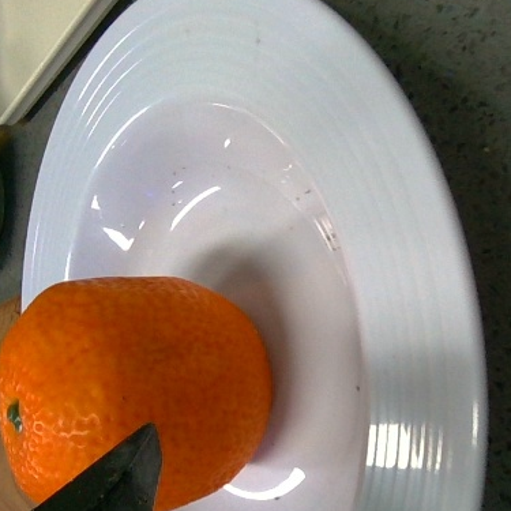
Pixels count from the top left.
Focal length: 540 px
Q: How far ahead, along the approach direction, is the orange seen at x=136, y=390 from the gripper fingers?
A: 25 mm
